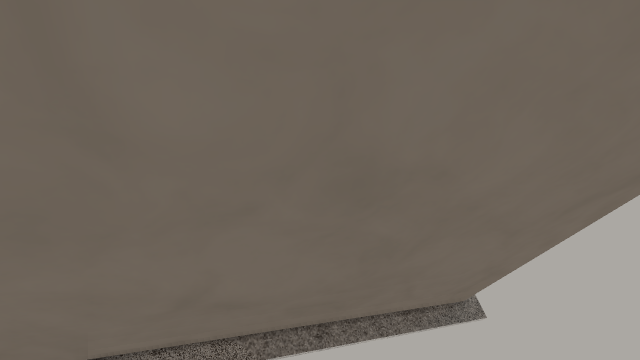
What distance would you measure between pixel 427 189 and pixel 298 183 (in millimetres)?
433

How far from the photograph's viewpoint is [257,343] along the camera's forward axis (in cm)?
182.3

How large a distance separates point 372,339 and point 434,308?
56.8 centimetres

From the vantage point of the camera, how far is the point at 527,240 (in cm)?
168.7

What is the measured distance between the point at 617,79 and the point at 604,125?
0.682ft

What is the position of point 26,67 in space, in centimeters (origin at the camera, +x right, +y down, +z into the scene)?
(-43.1, -16.5, 49.0)

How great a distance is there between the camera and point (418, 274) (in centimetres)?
170.6

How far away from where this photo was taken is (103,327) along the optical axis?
129.8 cm

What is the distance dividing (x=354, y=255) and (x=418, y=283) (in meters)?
0.707

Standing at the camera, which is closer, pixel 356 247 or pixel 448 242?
pixel 356 247

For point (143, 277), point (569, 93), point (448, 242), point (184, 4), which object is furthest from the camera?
point (448, 242)

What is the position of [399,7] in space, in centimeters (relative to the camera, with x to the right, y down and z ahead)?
(13.2, -28.6, 55.2)

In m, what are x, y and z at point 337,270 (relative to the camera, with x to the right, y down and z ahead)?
(0.074, 0.381, 1.403)

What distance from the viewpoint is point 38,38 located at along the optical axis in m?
0.464

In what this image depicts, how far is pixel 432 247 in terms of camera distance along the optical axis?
145.2cm

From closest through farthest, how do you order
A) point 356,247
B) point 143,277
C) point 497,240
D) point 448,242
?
point 143,277 < point 356,247 < point 448,242 < point 497,240

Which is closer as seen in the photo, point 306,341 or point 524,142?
point 524,142

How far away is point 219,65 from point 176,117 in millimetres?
138

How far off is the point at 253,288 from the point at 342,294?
20.53 inches

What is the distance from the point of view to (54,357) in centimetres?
142.5

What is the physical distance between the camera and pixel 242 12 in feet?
1.640

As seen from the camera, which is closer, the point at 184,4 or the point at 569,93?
the point at 184,4

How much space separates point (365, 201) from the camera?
3.330ft
